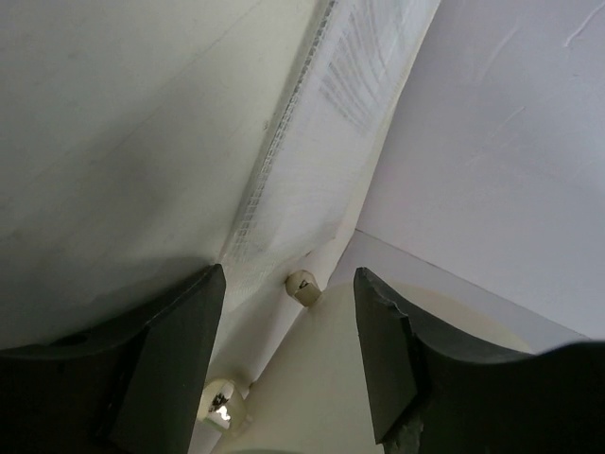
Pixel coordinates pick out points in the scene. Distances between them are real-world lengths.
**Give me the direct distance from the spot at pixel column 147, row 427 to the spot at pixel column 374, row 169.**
My estimate is 0.539 meters.

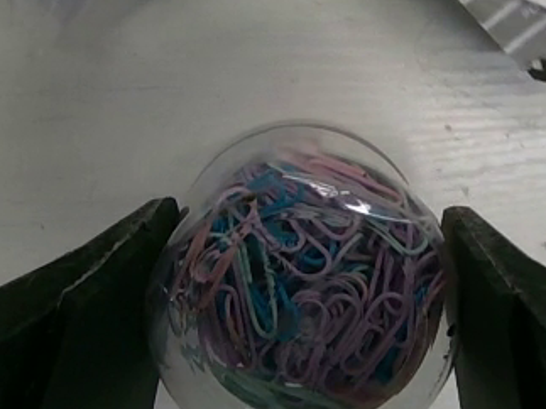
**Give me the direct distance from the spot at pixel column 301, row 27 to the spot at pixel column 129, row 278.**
My estimate is 0.083 meters.

